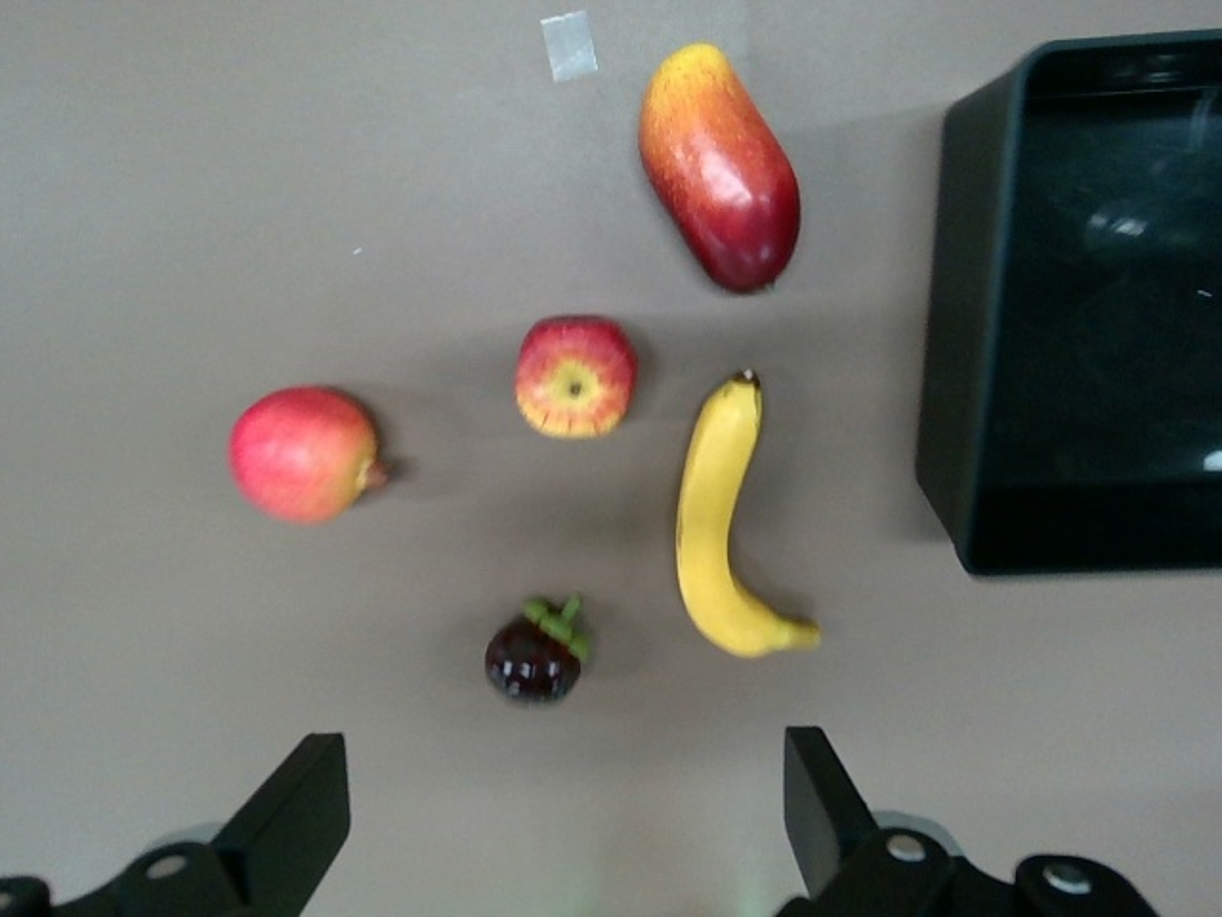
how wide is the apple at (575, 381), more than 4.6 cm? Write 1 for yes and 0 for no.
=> 1
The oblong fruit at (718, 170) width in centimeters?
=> 6.1
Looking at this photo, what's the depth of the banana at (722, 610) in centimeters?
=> 45.8
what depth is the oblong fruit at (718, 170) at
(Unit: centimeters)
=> 35.6
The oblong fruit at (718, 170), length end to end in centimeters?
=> 11.5
